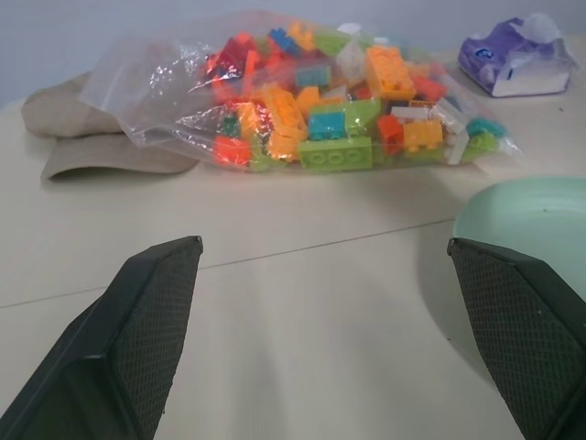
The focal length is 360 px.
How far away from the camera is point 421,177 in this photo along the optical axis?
31.8cm

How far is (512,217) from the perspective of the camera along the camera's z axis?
263 mm

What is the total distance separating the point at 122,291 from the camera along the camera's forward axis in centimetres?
6.6

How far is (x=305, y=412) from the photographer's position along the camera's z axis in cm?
17.1

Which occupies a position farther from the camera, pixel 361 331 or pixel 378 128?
pixel 378 128

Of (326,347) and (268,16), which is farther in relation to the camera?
(268,16)

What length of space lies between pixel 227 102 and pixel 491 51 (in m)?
0.35

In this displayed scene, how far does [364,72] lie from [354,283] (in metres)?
0.20

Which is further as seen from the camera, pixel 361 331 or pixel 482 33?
pixel 482 33

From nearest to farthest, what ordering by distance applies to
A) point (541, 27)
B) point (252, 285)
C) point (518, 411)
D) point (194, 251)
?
point (518, 411) → point (194, 251) → point (252, 285) → point (541, 27)

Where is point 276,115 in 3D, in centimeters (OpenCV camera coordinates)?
(-1.4, -9.4, 31.7)

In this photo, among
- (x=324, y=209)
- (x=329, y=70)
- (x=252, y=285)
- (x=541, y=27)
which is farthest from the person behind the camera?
(x=541, y=27)

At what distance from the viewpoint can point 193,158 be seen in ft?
1.11

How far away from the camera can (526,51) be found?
0.42 meters

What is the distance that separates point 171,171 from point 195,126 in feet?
0.16

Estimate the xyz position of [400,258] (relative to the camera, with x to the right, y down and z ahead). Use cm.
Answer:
(7.2, 2.5, 24.5)

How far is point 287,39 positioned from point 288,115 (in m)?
0.11

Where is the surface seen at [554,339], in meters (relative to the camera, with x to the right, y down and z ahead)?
(0.044, 0.020, 0.061)

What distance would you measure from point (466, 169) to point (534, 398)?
292mm

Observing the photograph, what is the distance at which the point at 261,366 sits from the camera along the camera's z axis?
0.627 feet

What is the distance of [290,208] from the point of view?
0.958ft

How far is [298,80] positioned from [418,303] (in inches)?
9.52

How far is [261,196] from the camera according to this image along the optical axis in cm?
30.6
